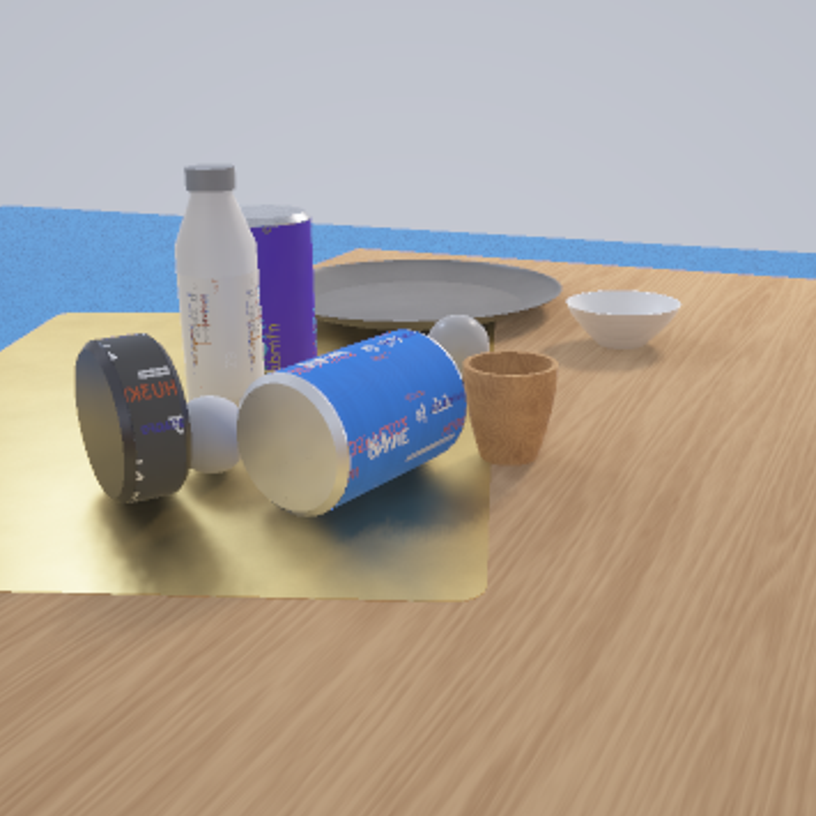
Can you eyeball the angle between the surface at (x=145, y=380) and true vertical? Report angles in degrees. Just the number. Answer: 42
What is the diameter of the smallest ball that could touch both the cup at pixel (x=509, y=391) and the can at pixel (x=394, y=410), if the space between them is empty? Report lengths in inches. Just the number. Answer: 0.2
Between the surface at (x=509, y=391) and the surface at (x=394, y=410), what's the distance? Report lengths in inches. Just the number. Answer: 3.0
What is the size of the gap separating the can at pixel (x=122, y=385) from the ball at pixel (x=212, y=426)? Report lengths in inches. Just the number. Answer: 0.3
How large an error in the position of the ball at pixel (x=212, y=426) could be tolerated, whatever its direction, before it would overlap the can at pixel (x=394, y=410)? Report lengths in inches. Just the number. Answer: 0.9
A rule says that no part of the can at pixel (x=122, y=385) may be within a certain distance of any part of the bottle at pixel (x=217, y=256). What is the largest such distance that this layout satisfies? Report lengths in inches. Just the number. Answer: 3.2
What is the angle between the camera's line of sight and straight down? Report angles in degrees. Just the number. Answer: 72
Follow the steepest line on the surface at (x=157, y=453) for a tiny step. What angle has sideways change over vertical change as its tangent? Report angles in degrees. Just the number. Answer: 9
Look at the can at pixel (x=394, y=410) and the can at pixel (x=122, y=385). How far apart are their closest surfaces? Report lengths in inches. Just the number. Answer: 0.9
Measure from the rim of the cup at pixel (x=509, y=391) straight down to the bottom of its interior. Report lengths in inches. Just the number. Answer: 1.9
